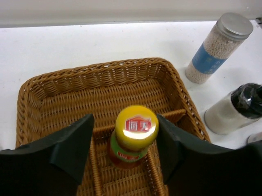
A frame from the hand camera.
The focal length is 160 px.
Question: How far am I from the yellow-capped dark sauce bottle at 133,137, measured at the fingertips?
Answer: ~1.5 in

